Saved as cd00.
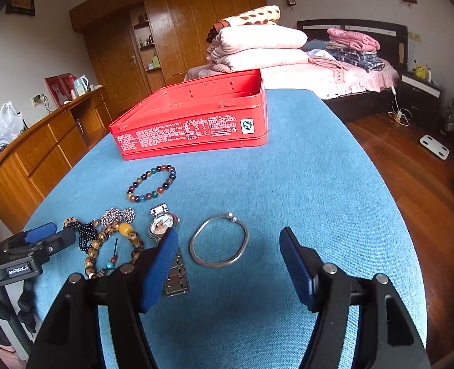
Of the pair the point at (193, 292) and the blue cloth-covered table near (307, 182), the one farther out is the blue cloth-covered table near (307, 182).
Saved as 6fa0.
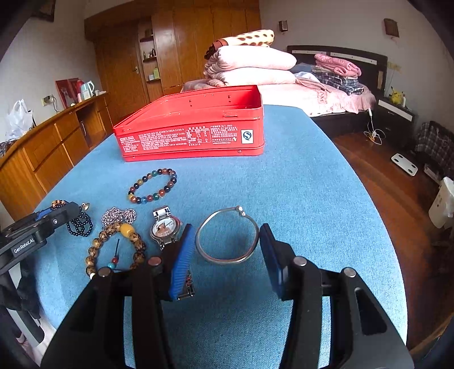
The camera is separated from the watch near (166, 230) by 14.5 cm.
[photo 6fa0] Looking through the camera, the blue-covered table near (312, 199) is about 16.5 cm away.
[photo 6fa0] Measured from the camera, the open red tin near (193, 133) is 22.9 cm away.
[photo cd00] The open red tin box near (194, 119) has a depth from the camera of 23.4 cm.
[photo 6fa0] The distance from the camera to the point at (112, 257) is 12.9 cm.
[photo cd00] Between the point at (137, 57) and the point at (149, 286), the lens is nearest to the point at (149, 286).
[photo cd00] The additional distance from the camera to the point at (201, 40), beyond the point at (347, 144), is 245.7 cm.
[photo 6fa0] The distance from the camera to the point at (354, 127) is 139.2 cm.
